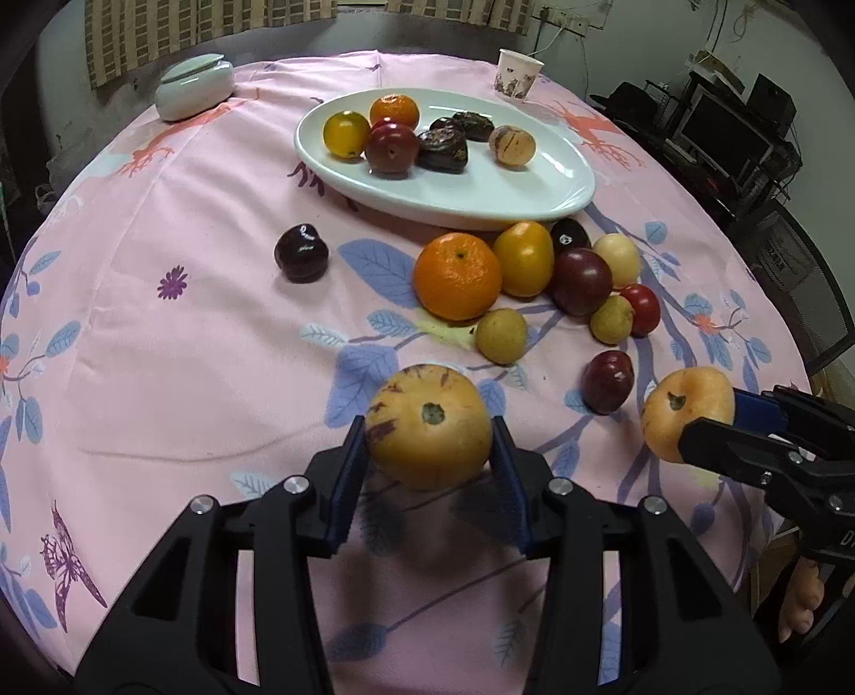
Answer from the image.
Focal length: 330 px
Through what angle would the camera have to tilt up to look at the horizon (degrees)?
59 degrees.
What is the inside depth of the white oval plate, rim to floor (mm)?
30 millimeters.
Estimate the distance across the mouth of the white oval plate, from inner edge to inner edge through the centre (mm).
248 millimeters.
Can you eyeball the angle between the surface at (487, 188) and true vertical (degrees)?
89 degrees.
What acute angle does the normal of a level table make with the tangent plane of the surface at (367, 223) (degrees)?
90 degrees.
